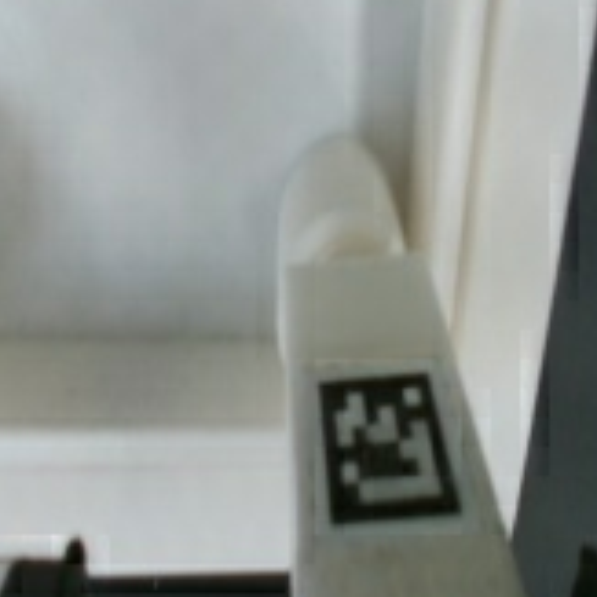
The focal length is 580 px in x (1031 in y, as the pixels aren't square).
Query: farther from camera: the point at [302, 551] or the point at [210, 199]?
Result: The point at [210, 199]
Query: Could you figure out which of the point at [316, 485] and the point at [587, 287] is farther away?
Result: The point at [587, 287]
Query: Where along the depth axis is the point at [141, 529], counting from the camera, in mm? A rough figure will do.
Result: 158 millimetres
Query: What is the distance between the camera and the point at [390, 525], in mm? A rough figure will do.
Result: 88 millimetres
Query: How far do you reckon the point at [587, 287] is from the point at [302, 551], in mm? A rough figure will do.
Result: 127 millimetres
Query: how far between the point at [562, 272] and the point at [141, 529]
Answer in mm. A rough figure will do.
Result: 129 millimetres
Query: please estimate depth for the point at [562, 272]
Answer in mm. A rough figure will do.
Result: 175 millimetres
